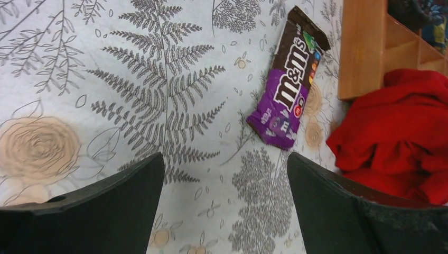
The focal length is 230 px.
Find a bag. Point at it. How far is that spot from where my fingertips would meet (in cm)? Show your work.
Where the fingertips would meet: at (224, 157), depth ~ 14.9 cm
Bag: at (289, 79), depth ~ 20.6 cm
Forward = object depth - fingertip depth = 20.6 - 14.9 = 5.7 cm
Right of the fingertips ~ 5.8 cm
Down from the fingertips ~ -6.3 cm
Straight-line distance = sqrt(forward**2 + right**2 + down**2) = sqrt(5.7**2 + 5.8**2 + (-6.3)**2) = 10.3 cm
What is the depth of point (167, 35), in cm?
17.2
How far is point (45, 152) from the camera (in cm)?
13.4
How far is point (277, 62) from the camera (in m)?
0.208
